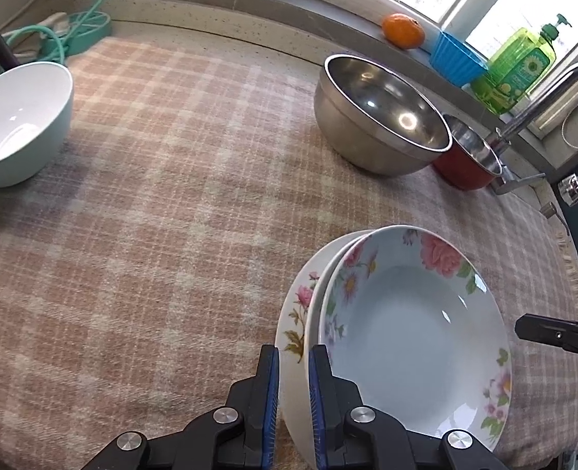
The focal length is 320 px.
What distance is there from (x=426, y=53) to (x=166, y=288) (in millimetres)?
636

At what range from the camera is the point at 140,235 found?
200 millimetres

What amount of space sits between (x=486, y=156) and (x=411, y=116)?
0.153m

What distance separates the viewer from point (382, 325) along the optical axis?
19.5cm

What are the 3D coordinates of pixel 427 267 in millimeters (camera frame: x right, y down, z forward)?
(103, 22, 217)

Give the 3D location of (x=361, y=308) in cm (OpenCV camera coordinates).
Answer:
(4.5, 4.4, 18.5)

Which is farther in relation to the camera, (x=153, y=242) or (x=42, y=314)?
(x=153, y=242)

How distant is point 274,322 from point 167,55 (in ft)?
1.071

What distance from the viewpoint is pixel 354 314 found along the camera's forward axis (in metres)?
0.179

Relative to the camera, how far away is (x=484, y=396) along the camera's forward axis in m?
0.183

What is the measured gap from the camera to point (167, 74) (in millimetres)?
294

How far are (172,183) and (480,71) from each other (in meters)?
0.540

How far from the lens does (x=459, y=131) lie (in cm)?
38.5

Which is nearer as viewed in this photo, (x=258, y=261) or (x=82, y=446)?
(x=82, y=446)

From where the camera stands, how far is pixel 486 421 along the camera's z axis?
16.7 centimetres

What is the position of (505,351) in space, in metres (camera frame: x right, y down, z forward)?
(0.176, 0.089, 0.199)

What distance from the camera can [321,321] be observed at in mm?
148

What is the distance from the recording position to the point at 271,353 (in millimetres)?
108

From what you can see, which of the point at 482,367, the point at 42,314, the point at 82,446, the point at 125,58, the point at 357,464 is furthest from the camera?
the point at 125,58

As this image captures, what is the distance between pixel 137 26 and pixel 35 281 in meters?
0.451

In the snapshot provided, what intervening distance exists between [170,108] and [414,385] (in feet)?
1.013

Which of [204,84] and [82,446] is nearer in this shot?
[82,446]

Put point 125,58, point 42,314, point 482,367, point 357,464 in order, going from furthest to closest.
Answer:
point 125,58 > point 482,367 > point 42,314 > point 357,464
